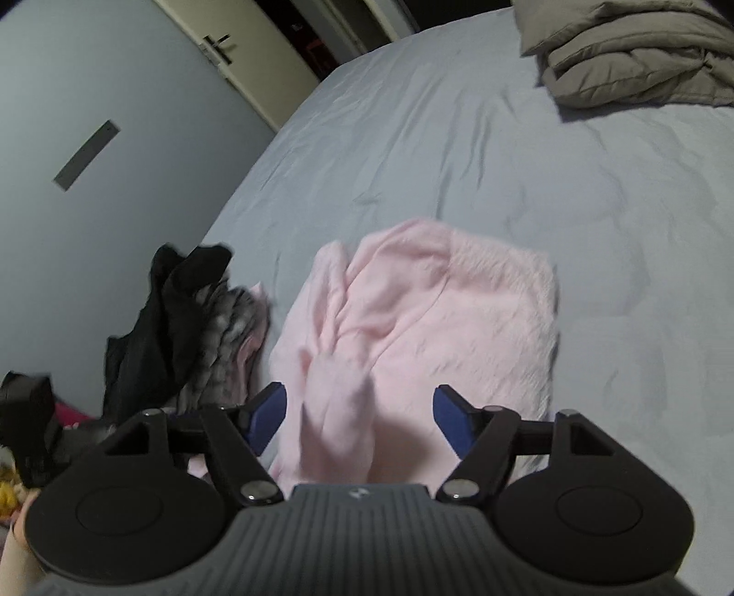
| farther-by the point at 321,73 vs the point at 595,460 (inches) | 118 |
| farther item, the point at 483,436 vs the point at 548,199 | point at 548,199 |
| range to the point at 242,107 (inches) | 72 |
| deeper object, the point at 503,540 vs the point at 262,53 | point at 262,53 |
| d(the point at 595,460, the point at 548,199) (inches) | 15 |
